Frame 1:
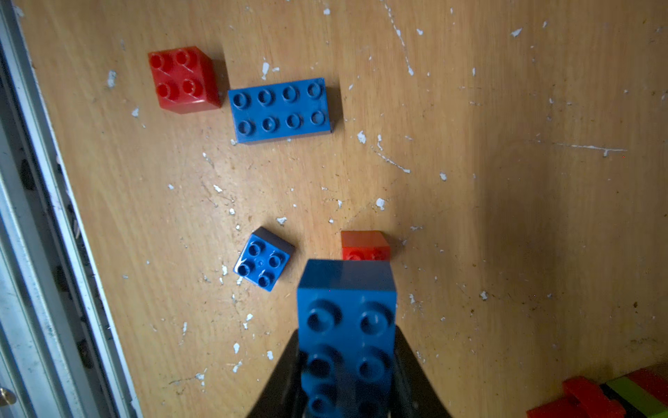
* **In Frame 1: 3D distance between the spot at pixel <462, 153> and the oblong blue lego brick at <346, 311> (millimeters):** 157
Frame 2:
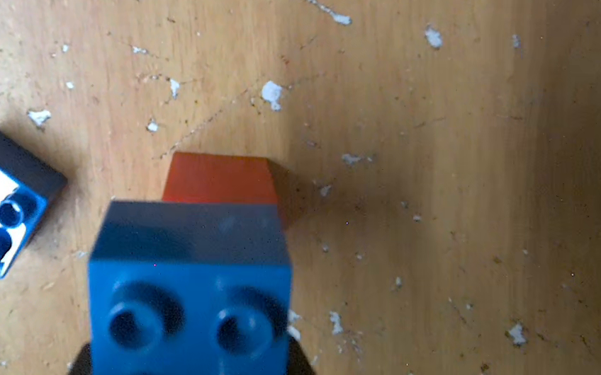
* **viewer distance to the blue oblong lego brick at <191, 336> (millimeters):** 77
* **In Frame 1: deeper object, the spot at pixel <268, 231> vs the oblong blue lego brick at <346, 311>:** spot at pixel <268, 231>
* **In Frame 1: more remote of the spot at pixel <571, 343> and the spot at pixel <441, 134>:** spot at pixel <571, 343>
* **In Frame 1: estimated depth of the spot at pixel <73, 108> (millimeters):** 169
